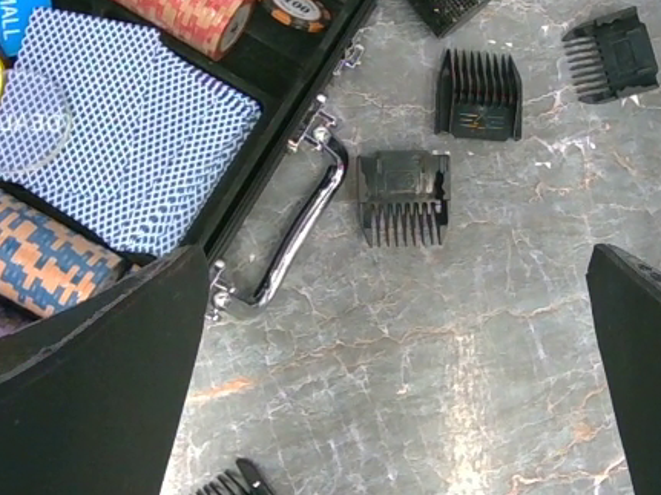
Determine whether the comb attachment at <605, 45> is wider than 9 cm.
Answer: No.
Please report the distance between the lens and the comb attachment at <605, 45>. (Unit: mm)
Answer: Approximately 398 mm.
